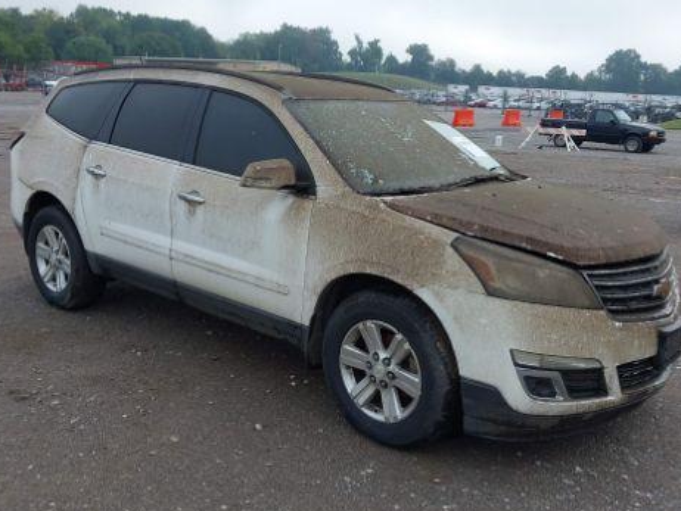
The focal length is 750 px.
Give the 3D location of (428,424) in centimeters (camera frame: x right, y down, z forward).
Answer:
(40, 78, 346)

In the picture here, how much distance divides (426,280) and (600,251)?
0.79 m

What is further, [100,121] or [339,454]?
[100,121]

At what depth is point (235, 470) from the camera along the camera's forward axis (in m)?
3.45

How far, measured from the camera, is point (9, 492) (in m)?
3.21

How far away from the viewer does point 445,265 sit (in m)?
3.33

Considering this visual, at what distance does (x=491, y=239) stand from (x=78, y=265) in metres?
3.17

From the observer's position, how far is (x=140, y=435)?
3.75 meters

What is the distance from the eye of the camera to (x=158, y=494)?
3248 millimetres

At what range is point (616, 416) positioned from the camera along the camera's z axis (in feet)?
11.5

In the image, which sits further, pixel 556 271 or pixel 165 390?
pixel 165 390

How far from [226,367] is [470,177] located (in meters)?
1.88

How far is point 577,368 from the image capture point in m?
3.25

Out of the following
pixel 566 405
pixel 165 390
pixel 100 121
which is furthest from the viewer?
pixel 100 121

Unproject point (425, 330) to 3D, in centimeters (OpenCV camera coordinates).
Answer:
(38, 34, 341)

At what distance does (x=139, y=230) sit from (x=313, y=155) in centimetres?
141

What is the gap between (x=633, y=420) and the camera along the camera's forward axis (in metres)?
4.09

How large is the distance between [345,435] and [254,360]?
1.15 metres

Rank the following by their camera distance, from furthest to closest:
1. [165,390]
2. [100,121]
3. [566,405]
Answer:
[100,121], [165,390], [566,405]

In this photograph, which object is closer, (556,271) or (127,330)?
(556,271)

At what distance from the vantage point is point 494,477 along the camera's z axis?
11.5 feet

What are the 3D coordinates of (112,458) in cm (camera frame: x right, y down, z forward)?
(-107, 95, 352)

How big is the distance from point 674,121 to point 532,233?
2058 inches
